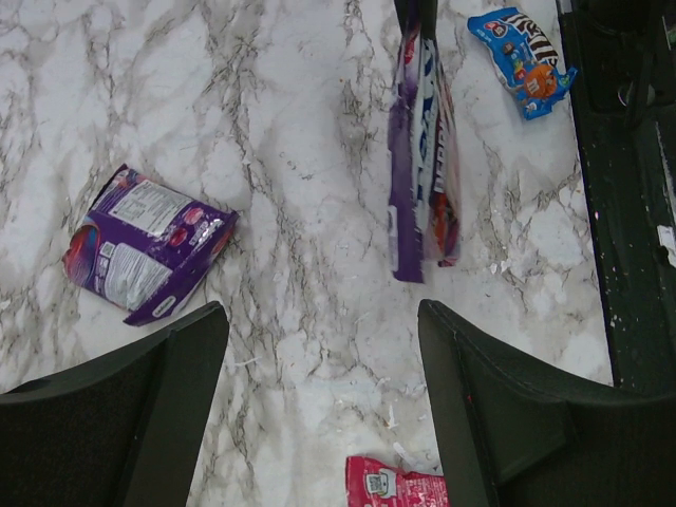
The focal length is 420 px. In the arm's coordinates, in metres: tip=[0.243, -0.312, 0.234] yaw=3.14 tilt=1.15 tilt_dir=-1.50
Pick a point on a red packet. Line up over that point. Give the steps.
Red packet: pixel (395, 485)
Going straight down, the gripper lands at: (372, 348)
Error right in the image ≈ 0.015 m
Error up in the image ≈ -0.104 m
Image right, in the arm's axes = (cos(yaw), sin(yaw)) = (cos(3.14), sin(3.14)) = (-1.000, 0.002)
Image up, in the arm's axes = (-sin(yaw), cos(yaw)) = (-0.002, -1.000)
Move = error right * image right + error up * image up = 0.015 * (-1.000, 0.002) + (-0.104) * (-0.002, -1.000) = (-0.015, 0.104) m
New position = tip + move = (0.243, -0.312) + (-0.015, 0.104) = (0.228, -0.208) m
Distance to move = sqrt((-0.015)^2 + 0.104^2) = 0.105 m
Lined up before moving (within 0.02 m)? 0.105 >= 0.02, so no
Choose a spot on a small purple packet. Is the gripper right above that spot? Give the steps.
Small purple packet: pixel (143, 243)
Going straight down, the gripper lands at: (372, 348)
Error right in the image ≈ -0.192 m
Error up in the image ≈ 0.089 m
Image right, in the arm's axes = (cos(yaw), sin(yaw)) = (cos(3.14), sin(3.14)) = (-1.000, 0.002)
Image up, in the arm's axes = (-sin(yaw), cos(yaw)) = (-0.002, -1.000)
Move = error right * image right + error up * image up = -0.192 * (-1.000, 0.002) + 0.089 * (-0.002, -1.000) = (0.192, -0.089) m
New position = tip + move = (0.243, -0.312) + (0.192, -0.089) = (0.435, -0.401) m
Distance to move = sqrt(0.192^2 + (-0.089)^2) = 0.212 m
Lined up (within 0.02 m)? 0.212 >= 0.02, so no
